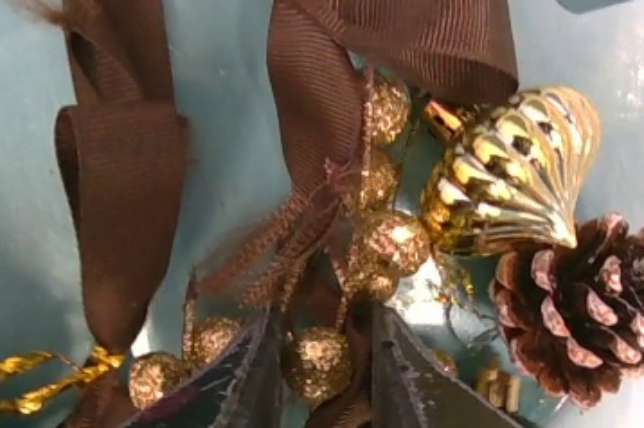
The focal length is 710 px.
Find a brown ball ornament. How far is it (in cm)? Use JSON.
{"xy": [315, 358], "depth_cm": 13.0}
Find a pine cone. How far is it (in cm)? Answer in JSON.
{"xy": [587, 310], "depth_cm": 13.3}
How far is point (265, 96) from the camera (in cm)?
14.3
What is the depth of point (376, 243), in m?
0.133
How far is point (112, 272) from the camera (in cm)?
12.5
